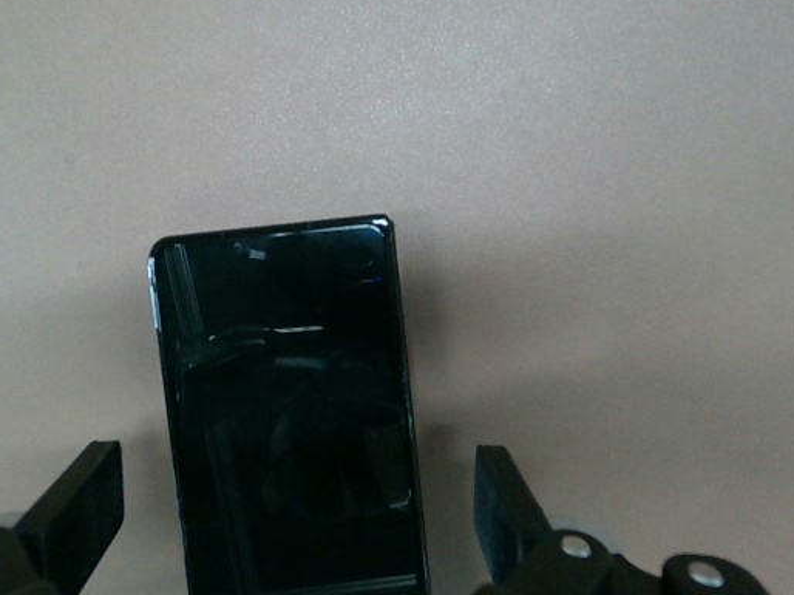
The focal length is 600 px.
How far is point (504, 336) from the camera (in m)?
0.176
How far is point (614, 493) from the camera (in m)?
0.177
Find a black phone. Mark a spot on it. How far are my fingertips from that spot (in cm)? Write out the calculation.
Where the fingertips would meet: at (300, 457), depth ≈ 16.4 cm
Black phone: at (280, 317), depth ≈ 16.4 cm
Forward = object depth − fingertip depth = 16.4 − 16.4 = 0.0 cm
Right of the fingertips ≈ -0.6 cm
Down from the fingertips ≈ -3.8 cm
Straight-line distance = √(forward² + right² + down²) = √(0.0² + (-0.6)² + (-3.8)²) = 3.8 cm
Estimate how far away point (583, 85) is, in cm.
16.9
